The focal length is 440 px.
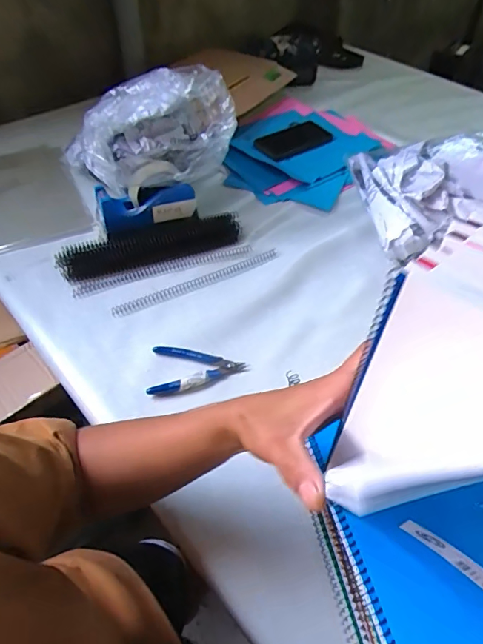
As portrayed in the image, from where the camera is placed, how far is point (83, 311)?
24.70 inches

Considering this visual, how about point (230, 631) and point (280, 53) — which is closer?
point (230, 631)

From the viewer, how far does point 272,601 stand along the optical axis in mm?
404

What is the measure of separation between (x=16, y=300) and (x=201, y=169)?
0.34 meters

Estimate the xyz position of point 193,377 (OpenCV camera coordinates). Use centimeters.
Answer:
(-6.0, 6.9, 54.8)

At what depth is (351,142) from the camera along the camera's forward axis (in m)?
0.96

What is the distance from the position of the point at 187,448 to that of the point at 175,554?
0.46 m

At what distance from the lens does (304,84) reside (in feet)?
3.82

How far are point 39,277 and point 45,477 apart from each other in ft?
1.35

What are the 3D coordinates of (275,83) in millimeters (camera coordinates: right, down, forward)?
(80, -566, 1037)

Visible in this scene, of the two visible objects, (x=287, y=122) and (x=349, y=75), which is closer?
(x=287, y=122)

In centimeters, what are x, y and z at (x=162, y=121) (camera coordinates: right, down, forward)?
(-12.8, -32.5, 70.9)

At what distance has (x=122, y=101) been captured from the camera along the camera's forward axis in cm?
65.0

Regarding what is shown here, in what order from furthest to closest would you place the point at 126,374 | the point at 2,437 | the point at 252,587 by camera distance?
the point at 126,374, the point at 252,587, the point at 2,437

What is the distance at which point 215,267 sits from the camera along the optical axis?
692 millimetres

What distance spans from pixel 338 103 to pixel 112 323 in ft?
2.90

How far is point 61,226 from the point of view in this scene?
74.8cm

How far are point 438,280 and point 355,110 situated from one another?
3.672 ft

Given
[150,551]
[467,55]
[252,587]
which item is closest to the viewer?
[252,587]

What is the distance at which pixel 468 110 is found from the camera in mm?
1068

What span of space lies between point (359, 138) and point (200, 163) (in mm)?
463

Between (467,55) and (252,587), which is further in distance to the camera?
(467,55)

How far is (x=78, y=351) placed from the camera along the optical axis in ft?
1.93
